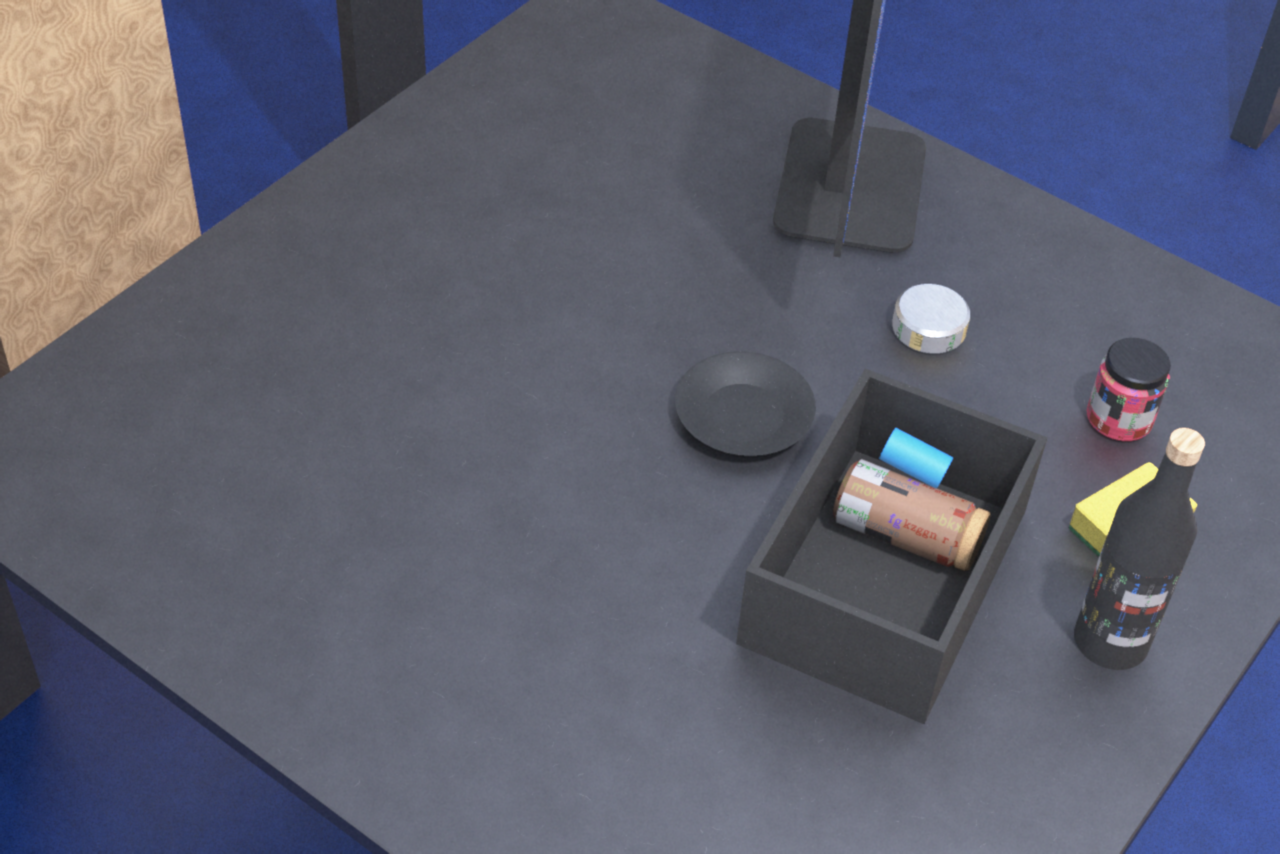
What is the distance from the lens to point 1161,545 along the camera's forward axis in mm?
1779

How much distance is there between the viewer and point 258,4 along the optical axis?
3769 mm

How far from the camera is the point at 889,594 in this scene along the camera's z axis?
6.457ft

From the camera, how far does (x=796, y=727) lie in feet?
6.104

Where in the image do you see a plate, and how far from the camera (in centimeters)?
(745, 403), 213.4 centimeters

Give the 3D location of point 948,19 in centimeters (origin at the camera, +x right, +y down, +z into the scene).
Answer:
(61.0, -80.5, 383.1)

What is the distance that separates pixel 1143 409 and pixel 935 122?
1.629 meters

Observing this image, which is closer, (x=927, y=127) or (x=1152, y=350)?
(x=1152, y=350)

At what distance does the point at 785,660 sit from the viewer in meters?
1.903

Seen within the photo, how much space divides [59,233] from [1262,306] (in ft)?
5.306

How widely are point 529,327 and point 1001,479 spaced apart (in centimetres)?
56.0

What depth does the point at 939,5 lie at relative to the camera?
3861mm

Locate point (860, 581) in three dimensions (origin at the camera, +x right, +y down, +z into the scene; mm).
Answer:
(225, 158, 1978)

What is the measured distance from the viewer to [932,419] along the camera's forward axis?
6.589ft

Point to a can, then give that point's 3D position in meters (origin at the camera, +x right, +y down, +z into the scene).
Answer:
[931,318], at (0.329, -0.123, 2.191)

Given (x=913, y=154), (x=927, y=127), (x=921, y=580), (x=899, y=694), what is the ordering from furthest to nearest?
(x=927, y=127) → (x=913, y=154) → (x=921, y=580) → (x=899, y=694)

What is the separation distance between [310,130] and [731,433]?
1.675 m

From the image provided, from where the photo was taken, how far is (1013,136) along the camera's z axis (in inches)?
141.68

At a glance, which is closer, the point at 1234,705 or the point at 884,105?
the point at 1234,705
